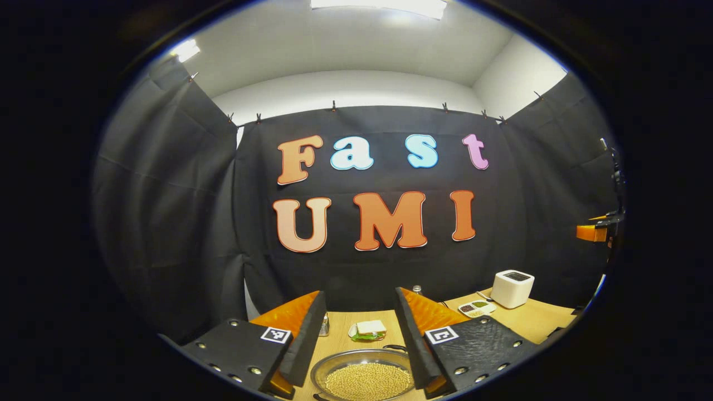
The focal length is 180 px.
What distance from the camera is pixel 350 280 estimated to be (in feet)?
2.58

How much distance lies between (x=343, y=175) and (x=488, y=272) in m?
0.99

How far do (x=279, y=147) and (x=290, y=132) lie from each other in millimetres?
115

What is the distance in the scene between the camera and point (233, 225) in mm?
785

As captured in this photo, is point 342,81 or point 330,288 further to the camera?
point 342,81

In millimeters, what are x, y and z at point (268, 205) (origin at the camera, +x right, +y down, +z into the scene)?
(-453, 0, 836)

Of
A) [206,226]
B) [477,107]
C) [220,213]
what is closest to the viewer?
[206,226]

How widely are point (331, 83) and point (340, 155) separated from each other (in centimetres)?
69.6

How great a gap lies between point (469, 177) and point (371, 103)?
75.7 centimetres

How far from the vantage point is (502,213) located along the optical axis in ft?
2.41

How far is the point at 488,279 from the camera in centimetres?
70.8

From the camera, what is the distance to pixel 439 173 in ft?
2.64

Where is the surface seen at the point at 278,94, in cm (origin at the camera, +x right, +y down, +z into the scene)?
(-54.8, -87.8, 92.9)

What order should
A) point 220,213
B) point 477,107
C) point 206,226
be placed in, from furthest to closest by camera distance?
point 477,107 → point 220,213 → point 206,226

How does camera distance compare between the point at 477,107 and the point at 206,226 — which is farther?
the point at 477,107

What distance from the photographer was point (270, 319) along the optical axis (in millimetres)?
81

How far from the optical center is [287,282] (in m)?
0.80

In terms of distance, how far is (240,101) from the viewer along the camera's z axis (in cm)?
90.4

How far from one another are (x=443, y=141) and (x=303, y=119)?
791 millimetres

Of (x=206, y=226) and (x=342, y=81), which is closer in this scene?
(x=206, y=226)

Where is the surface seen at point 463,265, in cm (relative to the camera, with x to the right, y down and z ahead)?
(55.0, 35.0, 74.4)

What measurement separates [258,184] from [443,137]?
1045mm

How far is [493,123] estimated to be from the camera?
0.78 m
